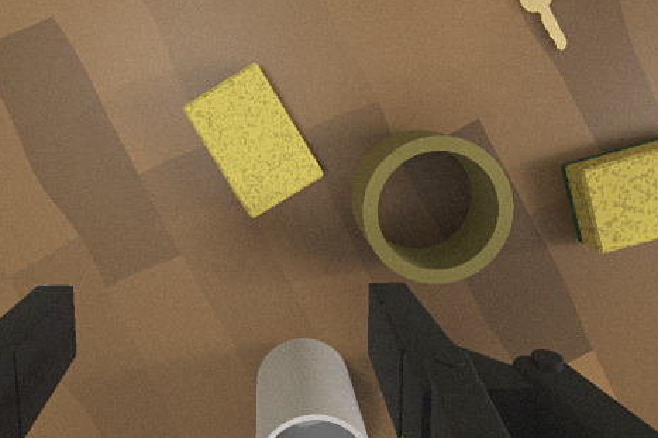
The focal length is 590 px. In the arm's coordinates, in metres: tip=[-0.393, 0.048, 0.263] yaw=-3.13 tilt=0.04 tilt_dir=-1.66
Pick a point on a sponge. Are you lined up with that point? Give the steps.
Sponge: at (252, 140)
Going straight down, the gripper lands at: (247, 165)
Gap right in the picture: about 0.004 m
Gap up in the picture: about 0.017 m
Picture right, in the arm's axes = (cos(yaw), sin(yaw)) = (cos(-3.13), sin(-3.13)) = (-1.000, -0.012)
Picture up, in the arm's axes = (-sin(yaw), cos(yaw)) = (0.012, -1.000)
Move = gap right * picture right + gap up * picture up = 0.004 * (-1.000, -0.012) + 0.017 * (0.012, -1.000) = (-0.004, -0.017) m
New position = tip + move = (-0.393, 0.048) + (-0.004, -0.017) = (-0.397, 0.031) m
Length of the move = sqrt((-0.004)^2 + (-0.017)^2) = 0.017 m
Lined up (within 0.02 m)? 0.017 < 0.02, so yes
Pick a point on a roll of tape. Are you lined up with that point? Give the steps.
Roll of tape: at (472, 233)
Going straight down, the gripper lands at: (247, 165)
Gap right in the picture: about 0.150 m
Gap up in the picture: about -0.049 m
Picture right, in the arm's axes = (cos(yaw), sin(yaw)) = (cos(-3.13), sin(-3.13)) = (-1.000, -0.012)
Picture up, in the arm's axes = (-sin(yaw), cos(yaw)) = (0.012, -1.000)
Move = gap right * picture right + gap up * picture up = 0.150 * (-1.000, -0.012) + (-0.049) * (0.012, -1.000) = (-0.151, 0.047) m
New position = tip + move = (-0.393, 0.048) + (-0.151, 0.047) = (-0.544, 0.095) m
Length of the move = sqrt((-0.151)^2 + 0.047^2) = 0.158 m
Lined up (within 0.02 m)? 0.158 >= 0.02, so no
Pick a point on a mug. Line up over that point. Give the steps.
Mug: at (305, 395)
Going straight down, the gripper lands at: (247, 165)
Gap right in the picture: about 0.033 m
Gap up in the picture: about -0.131 m
Picture right, in the arm's axes = (cos(yaw), sin(yaw)) = (cos(-3.13), sin(-3.13)) = (-1.000, -0.012)
Picture up, in the arm's axes = (-sin(yaw), cos(yaw)) = (0.012, -1.000)
Move = gap right * picture right + gap up * picture up = 0.033 * (-1.000, -0.012) + (-0.131) * (0.012, -1.000) = (-0.035, 0.131) m
New position = tip + move = (-0.393, 0.048) + (-0.035, 0.131) = (-0.428, 0.179) m
Length of the move = sqrt((-0.035)^2 + 0.131^2) = 0.136 m
Lined up to begin with (within 0.02 m)? 0.136 >= 0.02, so no
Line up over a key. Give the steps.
Key: at (540, 4)
Going straight down, the gripper lands at: (247, 165)
Gap right in the picture: about 0.200 m
Gap up in the picture: about 0.104 m
Picture right, in the arm's axes = (cos(yaw), sin(yaw)) = (cos(-3.13), sin(-3.13)) = (-1.000, -0.012)
Picture up, in the arm's axes = (-sin(yaw), cos(yaw)) = (0.012, -1.000)
Move = gap right * picture right + gap up * picture up = 0.200 * (-1.000, -0.012) + 0.104 * (0.012, -1.000) = (-0.199, -0.106) m
New position = tip + move = (-0.393, 0.048) + (-0.199, -0.106) = (-0.592, -0.058) m
Length of the move = sqrt((-0.199)^2 + (-0.106)^2) = 0.225 m
Lined up to begin with (within 0.02 m)? 0.225 >= 0.02, so no
